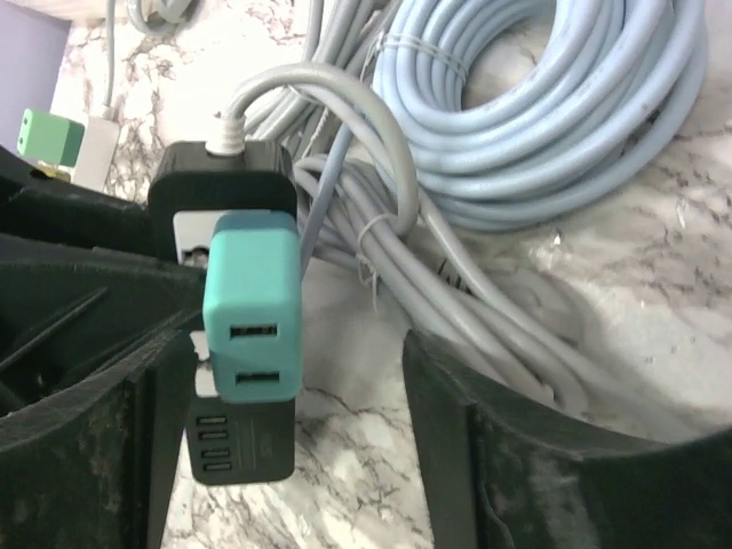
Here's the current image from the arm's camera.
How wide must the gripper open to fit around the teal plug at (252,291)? 2.6 cm.
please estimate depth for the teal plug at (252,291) 13.1 cm.
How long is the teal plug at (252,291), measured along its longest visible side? 5.8 cm.
